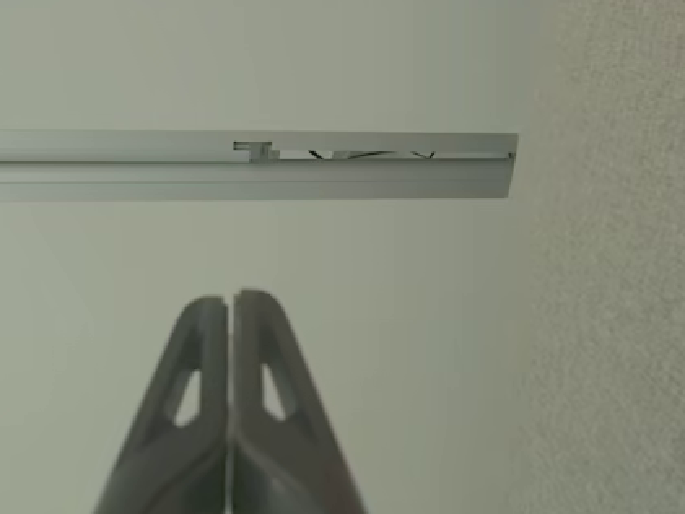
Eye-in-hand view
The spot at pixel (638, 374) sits 0.282 m from the camera.
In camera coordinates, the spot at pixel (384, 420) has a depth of 0.883 m.
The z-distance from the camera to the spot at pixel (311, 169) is 0.759 m.
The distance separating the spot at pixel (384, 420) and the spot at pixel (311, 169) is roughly 0.295 m.
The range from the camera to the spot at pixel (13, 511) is 0.897 m.
